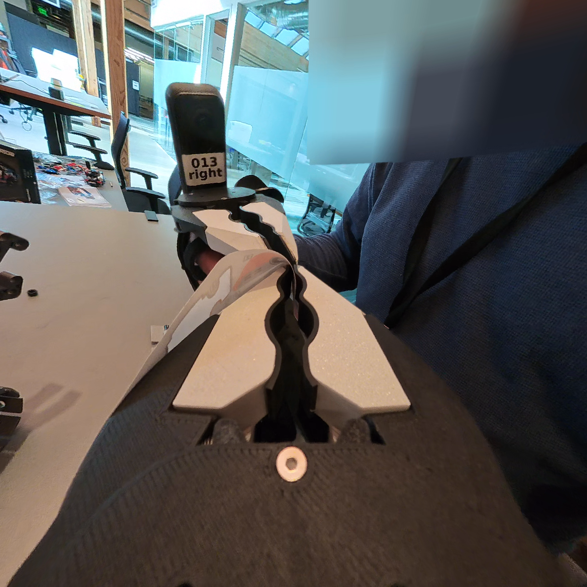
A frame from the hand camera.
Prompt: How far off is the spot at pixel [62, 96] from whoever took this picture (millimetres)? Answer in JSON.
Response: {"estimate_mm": 1816}

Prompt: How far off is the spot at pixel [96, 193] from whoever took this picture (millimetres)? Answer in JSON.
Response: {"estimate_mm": 1517}

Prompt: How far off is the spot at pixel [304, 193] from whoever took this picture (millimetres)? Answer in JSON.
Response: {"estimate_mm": 3274}

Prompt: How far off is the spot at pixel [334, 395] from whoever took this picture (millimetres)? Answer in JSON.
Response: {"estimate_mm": 66}

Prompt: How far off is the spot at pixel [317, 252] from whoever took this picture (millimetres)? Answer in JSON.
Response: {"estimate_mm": 377}

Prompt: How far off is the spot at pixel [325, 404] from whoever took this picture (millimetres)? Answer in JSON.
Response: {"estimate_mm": 69}

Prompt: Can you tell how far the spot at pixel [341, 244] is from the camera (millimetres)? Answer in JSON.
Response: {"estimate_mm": 405}

